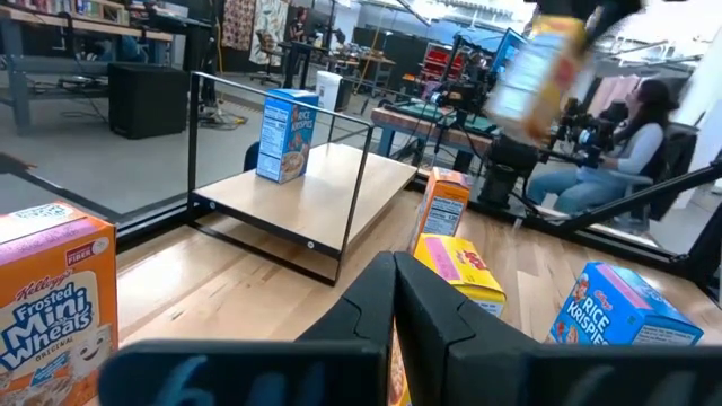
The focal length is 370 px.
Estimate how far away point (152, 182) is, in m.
2.455
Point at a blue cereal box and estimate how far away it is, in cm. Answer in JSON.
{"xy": [617, 311], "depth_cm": 25.6}
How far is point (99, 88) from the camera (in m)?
3.650
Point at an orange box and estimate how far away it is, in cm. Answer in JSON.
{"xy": [59, 306], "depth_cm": 18.5}
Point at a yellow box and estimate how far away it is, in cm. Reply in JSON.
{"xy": [447, 254], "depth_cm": 24.9}
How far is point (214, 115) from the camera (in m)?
4.082
